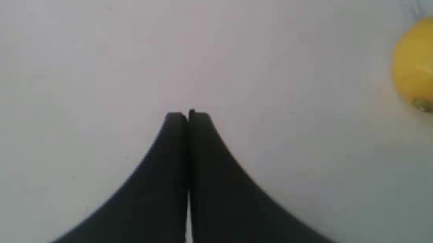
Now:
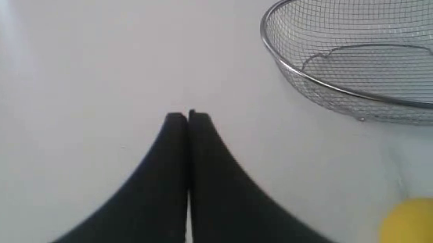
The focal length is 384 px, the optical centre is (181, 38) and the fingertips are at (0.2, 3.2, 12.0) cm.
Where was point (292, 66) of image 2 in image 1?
out of view
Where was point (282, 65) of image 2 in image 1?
out of view
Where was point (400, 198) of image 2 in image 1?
[415, 21]
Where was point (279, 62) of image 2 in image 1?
out of view
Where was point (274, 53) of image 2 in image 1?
out of view
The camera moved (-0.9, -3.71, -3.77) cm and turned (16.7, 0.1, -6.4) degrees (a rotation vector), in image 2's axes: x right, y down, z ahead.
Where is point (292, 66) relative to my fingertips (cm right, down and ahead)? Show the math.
Same point in image 1: out of view, so can't triangulate
Depth by eye ≈ 34.7 cm
Right of the camera = (x − centre x) × depth ÷ focal length = (292 − 181) × 34.7 ÷ 384 = 10.0 cm
Down from the camera = (y − centre y) × depth ÷ focal length = (66 − 38) × 34.7 ÷ 384 = 2.5 cm
Offset = (right, down, depth) − fingertips = (10.0, 2.5, 34.7) − (0.2, 3.2, 12.0) = (9.8, -0.7, 22.7) cm
Between the fingers? no
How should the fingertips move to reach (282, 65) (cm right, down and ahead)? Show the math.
Same point in image 1: out of view, so can't triangulate
Depth by eye ≈ 36.2 cm
Right of the camera = (x − centre x) × depth ÷ focal length = (282 − 181) × 36.2 ÷ 384 = 9.5 cm
Down from the camera = (y − centre y) × depth ÷ focal length = (65 − 38) × 36.2 ÷ 384 = 2.5 cm
Offset = (right, down, depth) − fingertips = (9.5, 2.5, 36.2) − (0.2, 3.2, 12.0) = (9.3, -0.7, 24.2) cm
Between the fingers? no
